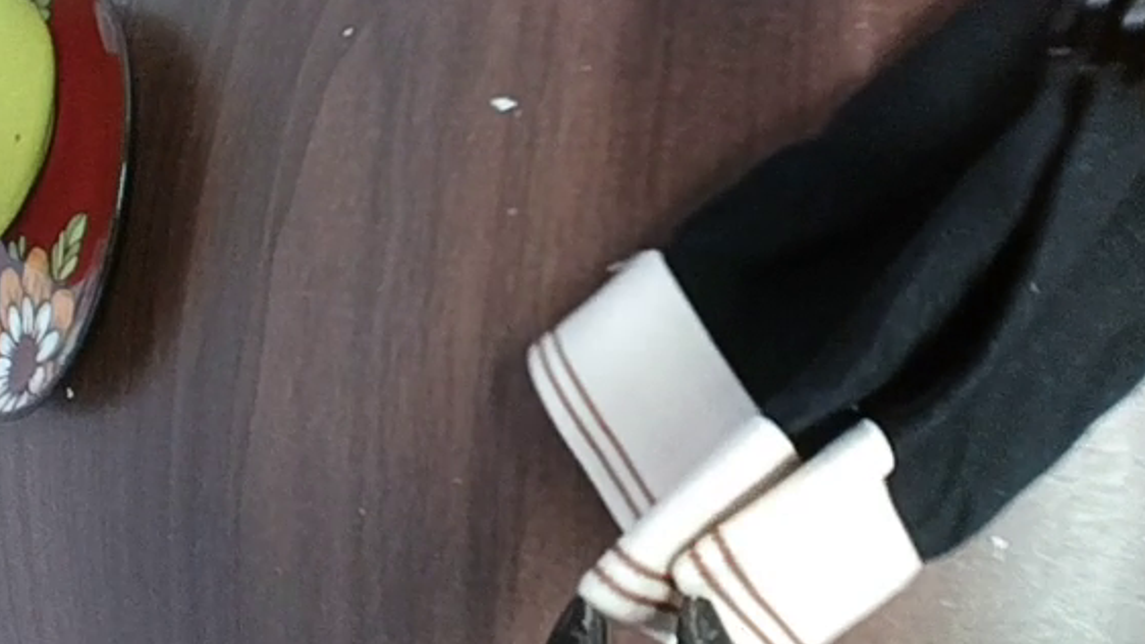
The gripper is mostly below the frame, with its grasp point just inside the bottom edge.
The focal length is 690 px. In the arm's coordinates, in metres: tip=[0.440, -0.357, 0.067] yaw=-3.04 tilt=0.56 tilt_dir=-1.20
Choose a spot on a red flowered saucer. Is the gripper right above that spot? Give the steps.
Red flowered saucer: at (31, 292)
Spot straight below the gripper: (652, 596)
Error right in the image ~ -0.218 m
Error up in the image ~ 0.054 m
Image right, in the arm's axes = (cos(yaw), sin(yaw)) = (cos(-3.04), sin(-3.04)) = (-0.995, -0.101)
Image up, in the arm's axes = (-sin(yaw), cos(yaw)) = (0.101, -0.995)
Move = error right * image right + error up * image up = -0.218 * (-0.995, -0.101) + 0.054 * (0.101, -0.995) = (0.222, -0.032) m
Goal = tip + move = (0.440, -0.357) + (0.222, -0.032) = (0.662, -0.389) m
Length of the move = sqrt(0.222**2 + (-0.032)**2) = 0.224 m
Lined up (within 0.02 m)? 0.224 >= 0.02, so no
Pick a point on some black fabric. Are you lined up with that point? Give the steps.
Black fabric: at (964, 267)
Spot straight below the gripper: (652, 596)
Error right in the image ~ 0.061 m
Error up in the image ~ 0.058 m
Image right, in the arm's axes = (cos(yaw), sin(yaw)) = (cos(-3.04), sin(-3.04)) = (-0.995, -0.101)
Image up, in the arm's axes = (-sin(yaw), cos(yaw)) = (0.101, -0.995)
Move = error right * image right + error up * image up = 0.061 * (-0.995, -0.101) + 0.058 * (0.101, -0.995) = (-0.055, -0.064) m
Goal = tip + move = (0.440, -0.357) + (-0.055, -0.064) = (0.385, -0.421) m
Length of the move = sqrt((-0.055)**2 + (-0.064)**2) = 0.084 m
Lined up (within 0.02 m)? 0.084 >= 0.02, so no
